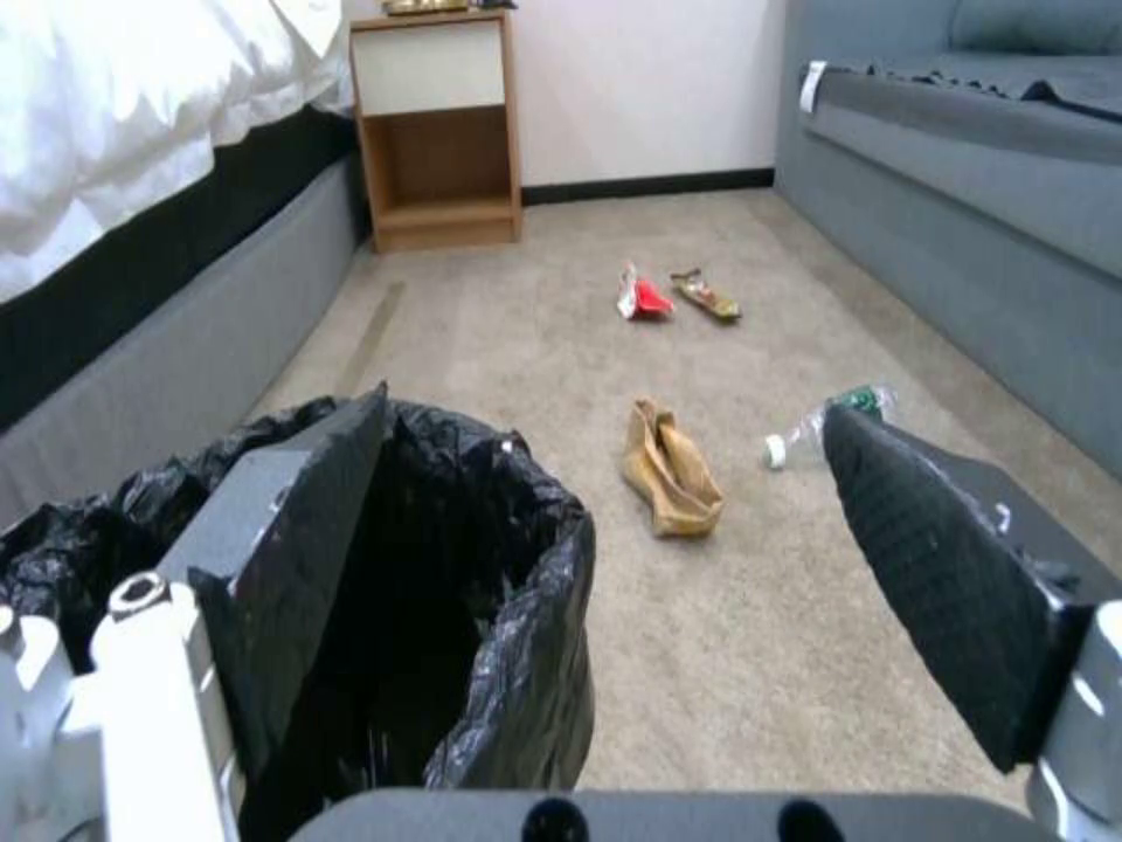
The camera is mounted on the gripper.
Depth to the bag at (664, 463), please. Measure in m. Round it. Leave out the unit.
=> 0.73
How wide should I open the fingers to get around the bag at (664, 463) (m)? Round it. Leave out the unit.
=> 0.09
